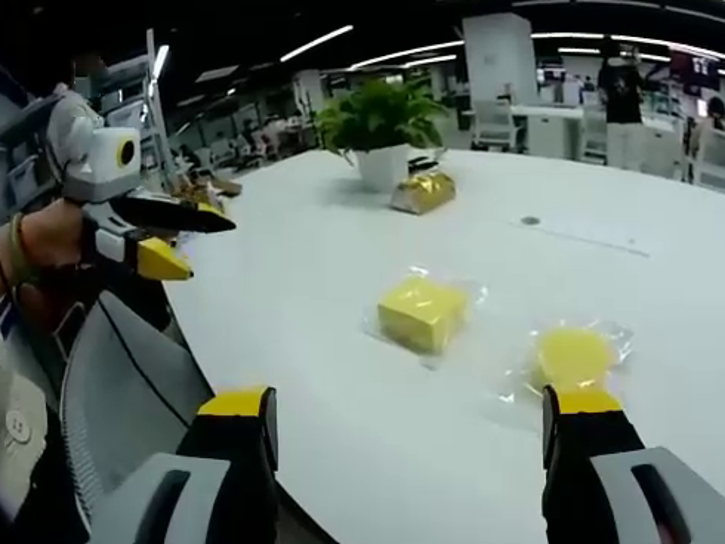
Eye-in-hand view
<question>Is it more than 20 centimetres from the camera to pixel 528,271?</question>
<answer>yes</answer>
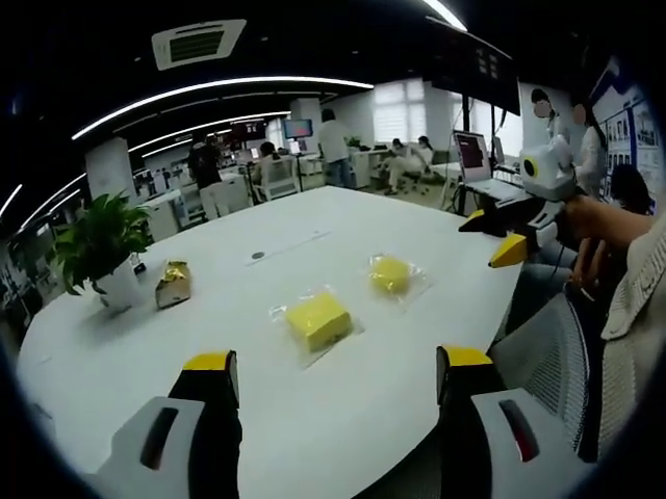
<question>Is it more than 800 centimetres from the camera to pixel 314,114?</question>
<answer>no</answer>
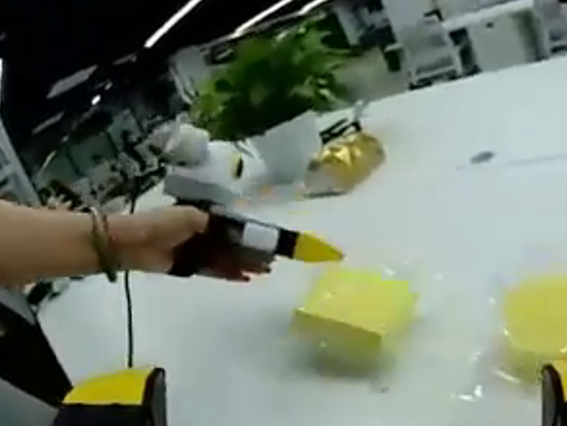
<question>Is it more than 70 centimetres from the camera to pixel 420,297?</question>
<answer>no</answer>
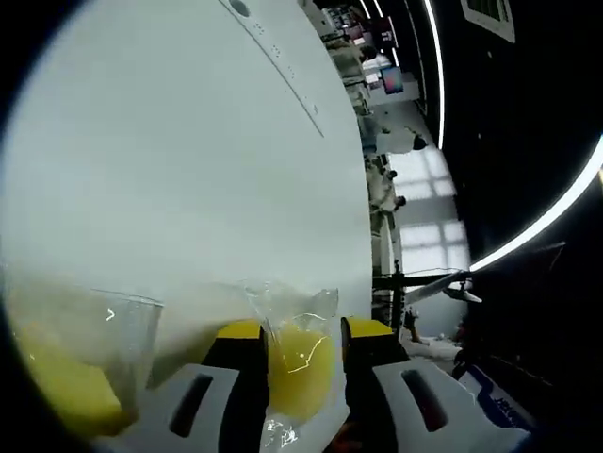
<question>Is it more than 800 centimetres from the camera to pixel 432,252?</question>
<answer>no</answer>
